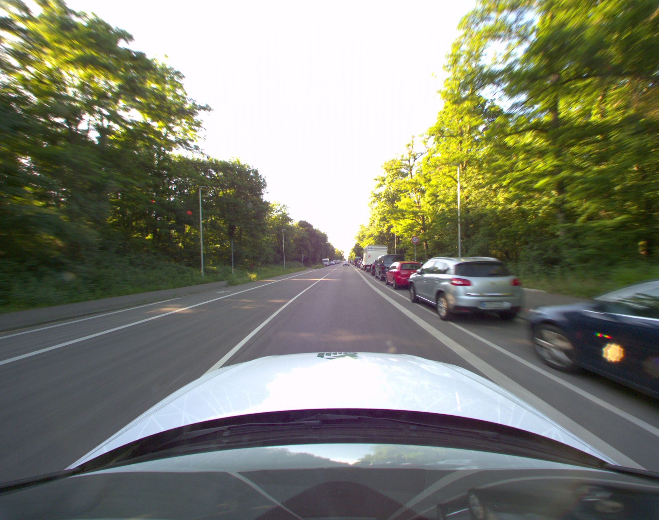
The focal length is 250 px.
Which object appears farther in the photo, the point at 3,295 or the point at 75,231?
the point at 75,231

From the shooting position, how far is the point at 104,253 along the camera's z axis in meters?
15.4

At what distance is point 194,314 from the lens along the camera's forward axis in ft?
25.6

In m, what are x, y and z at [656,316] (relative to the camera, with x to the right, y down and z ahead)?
(3.22, 0.57, 2.47)

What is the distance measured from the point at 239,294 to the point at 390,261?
10.5 metres

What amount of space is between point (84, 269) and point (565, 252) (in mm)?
21535

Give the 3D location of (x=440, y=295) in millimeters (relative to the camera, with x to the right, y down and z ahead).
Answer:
(2758, 959, 6396)

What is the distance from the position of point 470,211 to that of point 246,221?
24537mm

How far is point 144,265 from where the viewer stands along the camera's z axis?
18.0m

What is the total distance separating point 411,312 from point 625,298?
4766 millimetres

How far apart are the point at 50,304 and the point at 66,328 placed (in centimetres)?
558

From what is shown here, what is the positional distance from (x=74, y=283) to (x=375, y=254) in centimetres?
2642

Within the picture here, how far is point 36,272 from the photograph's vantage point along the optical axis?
1163 centimetres

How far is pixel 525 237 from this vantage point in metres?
14.7

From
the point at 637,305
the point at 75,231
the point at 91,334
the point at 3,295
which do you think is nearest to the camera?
the point at 637,305

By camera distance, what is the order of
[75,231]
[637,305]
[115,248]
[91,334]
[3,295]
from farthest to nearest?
[115,248] → [75,231] → [3,295] → [91,334] → [637,305]

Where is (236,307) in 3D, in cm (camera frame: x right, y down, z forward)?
(-341, 170, 865)

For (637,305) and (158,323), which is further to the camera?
(158,323)

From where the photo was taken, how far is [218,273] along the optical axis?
25192 millimetres

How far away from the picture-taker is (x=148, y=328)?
6.17 m

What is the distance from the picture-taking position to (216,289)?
16.2 m

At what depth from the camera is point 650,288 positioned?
8.41 ft

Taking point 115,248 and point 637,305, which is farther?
point 115,248
